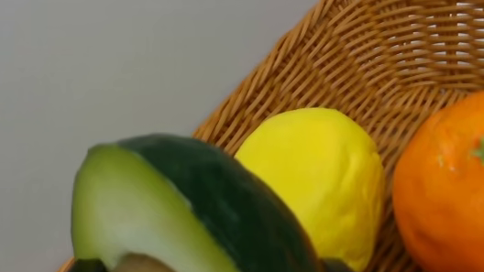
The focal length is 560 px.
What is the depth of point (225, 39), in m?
0.259
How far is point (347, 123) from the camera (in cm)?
21.5
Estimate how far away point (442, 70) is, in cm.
27.5
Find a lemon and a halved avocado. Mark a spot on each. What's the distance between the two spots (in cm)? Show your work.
Lemon: at (314, 180), depth ≈ 19.6 cm
Halved avocado: at (200, 232), depth ≈ 8.0 cm
Offset in the image plane ≈ 4.2 cm
Depth offset = 19.6 − 8.0 = 11.6 cm
Total distance = √(offset in the image plane² + depth offset²) = √(4.2² + 11.6²) = 12.3 cm
